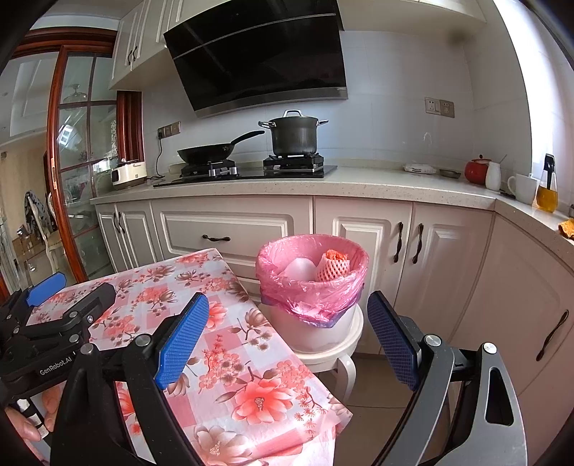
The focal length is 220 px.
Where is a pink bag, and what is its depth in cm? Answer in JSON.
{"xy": [318, 303], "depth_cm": 39.1}
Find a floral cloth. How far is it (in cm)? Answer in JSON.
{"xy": [246, 402], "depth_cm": 23.5}
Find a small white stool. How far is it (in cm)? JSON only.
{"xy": [335, 358], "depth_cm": 48.0}
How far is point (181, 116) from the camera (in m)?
1.287
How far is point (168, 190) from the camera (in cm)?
78.4
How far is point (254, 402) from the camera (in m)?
0.235
